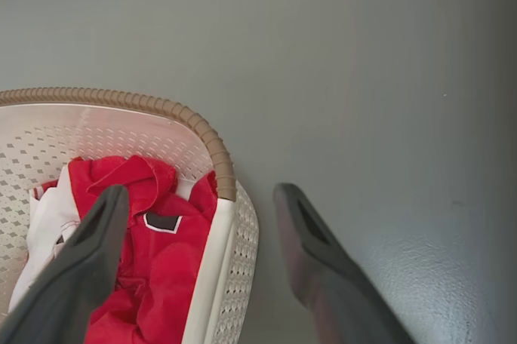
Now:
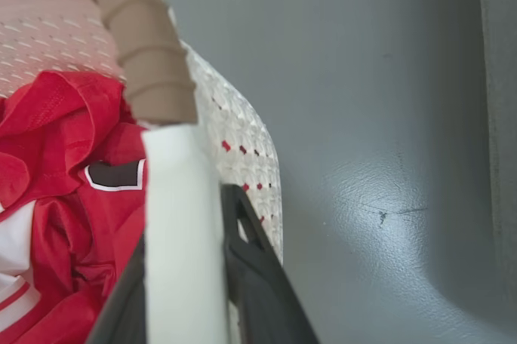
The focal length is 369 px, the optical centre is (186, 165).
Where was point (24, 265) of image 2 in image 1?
out of view
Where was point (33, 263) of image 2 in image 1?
out of view
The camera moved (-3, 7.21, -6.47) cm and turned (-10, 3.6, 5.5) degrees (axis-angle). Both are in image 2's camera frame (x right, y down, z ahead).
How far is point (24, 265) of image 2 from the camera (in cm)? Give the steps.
Match in image 1: out of view, so can't triangulate
Estimated depth ~ 19.8 cm
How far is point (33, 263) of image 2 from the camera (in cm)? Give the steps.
Match in image 1: out of view, so can't triangulate
Estimated depth ~ 20.1 cm
